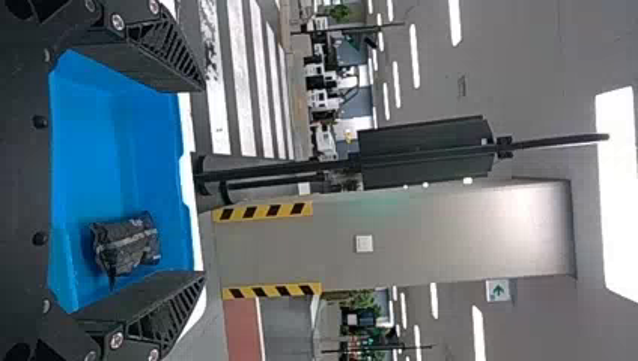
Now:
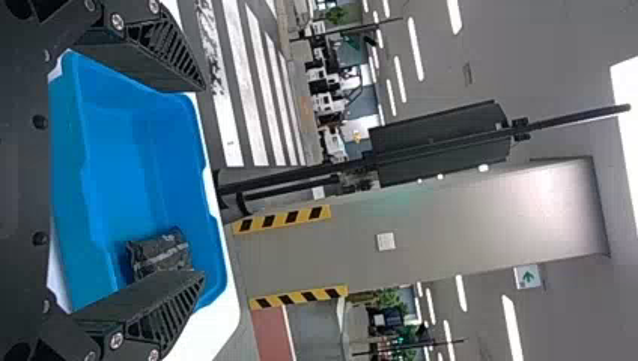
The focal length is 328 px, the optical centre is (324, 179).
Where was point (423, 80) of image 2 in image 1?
[418, 88]
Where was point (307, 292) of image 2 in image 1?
[282, 286]
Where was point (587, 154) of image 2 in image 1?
[566, 177]
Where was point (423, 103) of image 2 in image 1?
[416, 110]
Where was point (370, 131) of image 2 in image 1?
[359, 134]
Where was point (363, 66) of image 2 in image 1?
[361, 67]
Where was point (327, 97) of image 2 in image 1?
[322, 93]
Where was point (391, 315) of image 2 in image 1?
[365, 315]
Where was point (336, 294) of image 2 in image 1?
[310, 290]
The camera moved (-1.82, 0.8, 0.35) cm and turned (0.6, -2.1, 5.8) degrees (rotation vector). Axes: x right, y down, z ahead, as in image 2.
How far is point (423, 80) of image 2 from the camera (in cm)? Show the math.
In image 1: (418, 88)
Lens distortion: small
With the camera's turn undone = (418, 88) rotated by (-0.6, 2.1, -5.8) degrees = (421, 81)
Disparity in x = 421 - 423 = -2 px, too small to triangulate
Depth by eye: about 667.5 cm
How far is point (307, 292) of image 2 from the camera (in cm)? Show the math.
In image 1: (282, 286)
Lens distortion: small
With the camera's turn undone = (282, 286) rotated by (-0.6, 2.1, -5.8) degrees = (305, 293)
Disparity in x = 305 - 307 = -2 px, too small to triangulate
Depth by eye: about 254.4 cm
